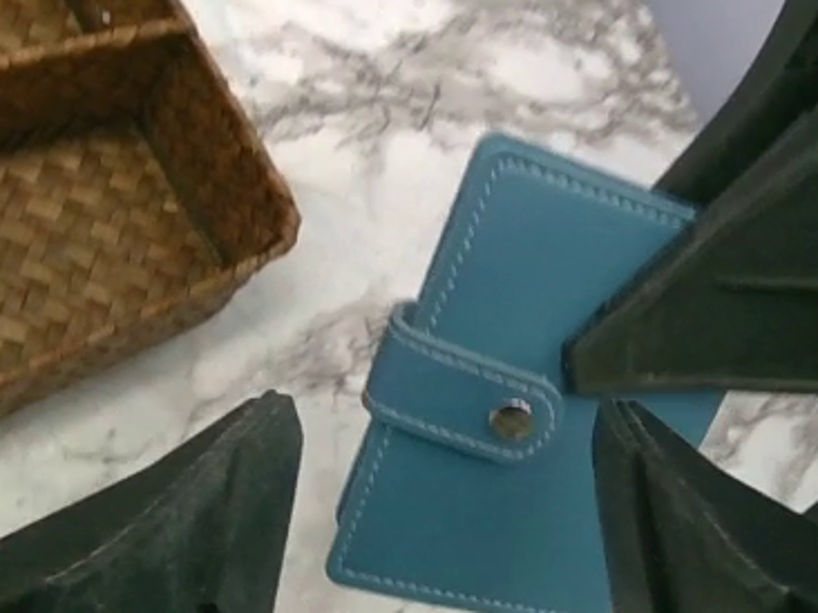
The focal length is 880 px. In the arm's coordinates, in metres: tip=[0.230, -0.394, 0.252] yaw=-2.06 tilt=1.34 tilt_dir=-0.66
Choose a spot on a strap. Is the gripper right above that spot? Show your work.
Strap: at (468, 401)
Spot straight below the gripper: (94, 567)
Gap right in the picture ≈ 0.021 m
Gap up in the picture ≈ 0.014 m
Picture right, in the arm's axes = (cos(yaw), sin(yaw)) = (cos(-2.06), sin(-2.06)) = (-0.470, -0.883)
Picture up, in the arm's axes = (-sin(yaw), cos(yaw)) = (0.883, -0.470)
Move = gap right * picture right + gap up * picture up = 0.021 * (-0.470, -0.883) + 0.014 * (0.883, -0.470) = (0.002, -0.025) m
Goal = tip + move = (0.230, -0.394) + (0.002, -0.025) = (0.232, -0.419) m
Distance to move = sqrt(0.002^2 + (-0.025)^2) = 0.025 m
Lined up (within 0.02 m)? 0.025 >= 0.02, so no
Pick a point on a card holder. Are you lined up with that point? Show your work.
Card holder: at (468, 500)
Spot straight below the gripper: (94, 567)
Gap right in the picture ≈ 0.032 m
Gap up in the picture ≈ -0.003 m
Picture right, in the arm's axes = (cos(yaw), sin(yaw)) = (cos(-2.06), sin(-2.06)) = (-0.470, -0.883)
Picture up, in the arm's axes = (-sin(yaw), cos(yaw)) = (0.883, -0.470)
Move = gap right * picture right + gap up * picture up = 0.032 * (-0.470, -0.883) + (-0.003) * (0.883, -0.470) = (-0.018, -0.027) m
Goal = tip + move = (0.230, -0.394) + (-0.018, -0.027) = (0.212, -0.421) m
Distance to move = sqrt((-0.018)^2 + (-0.027)^2) = 0.032 m
Lined up (within 0.02 m)? 0.032 >= 0.02, so no
